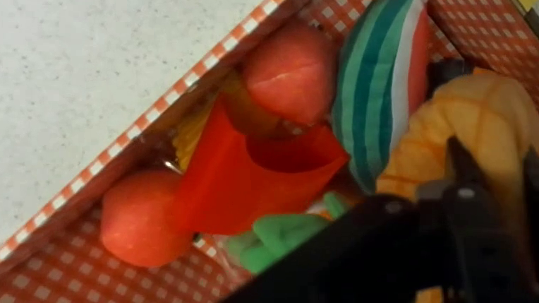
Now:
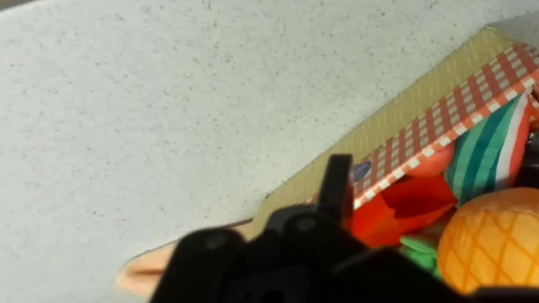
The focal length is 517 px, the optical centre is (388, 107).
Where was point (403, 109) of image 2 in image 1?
hidden
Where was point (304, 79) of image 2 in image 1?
[145, 3]
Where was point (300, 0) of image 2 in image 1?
out of view
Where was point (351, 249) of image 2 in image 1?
on the gripper
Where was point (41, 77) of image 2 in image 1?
out of view
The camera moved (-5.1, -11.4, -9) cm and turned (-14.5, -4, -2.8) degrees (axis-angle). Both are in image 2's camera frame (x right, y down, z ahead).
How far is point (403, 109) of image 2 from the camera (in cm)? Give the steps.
In image 1: hidden, so can't triangulate
Depth ≈ 34.5 cm
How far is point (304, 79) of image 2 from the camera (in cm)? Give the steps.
In image 1: (145, 3)
Lens distortion: small
Without the rotation = (145, 3) rotated by (14.5, 4, 2.8) degrees = (177, -150)
Shift in y = -150 - 79 = -229 px
Pixels from centre = -150 - 107 = -257 px
Depth = (focal length × move down - pixels from centre × move ahead) / shift = (517 × (-11.4) - (-257) × (-9)) / (-229) = (-5893.8 - 2313) / (-229) = -8206.8 / (-229) = 35.8 cm
